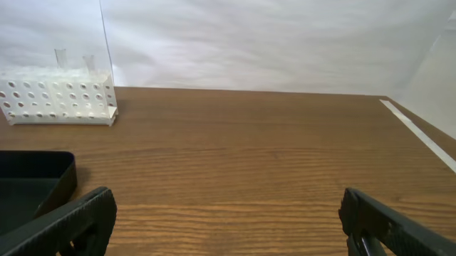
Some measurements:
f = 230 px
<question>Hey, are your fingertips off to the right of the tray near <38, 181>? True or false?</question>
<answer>true</answer>
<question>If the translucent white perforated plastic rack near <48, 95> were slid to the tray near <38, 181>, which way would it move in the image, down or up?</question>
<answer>down</answer>
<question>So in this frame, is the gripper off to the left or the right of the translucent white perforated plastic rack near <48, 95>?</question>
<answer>right</answer>
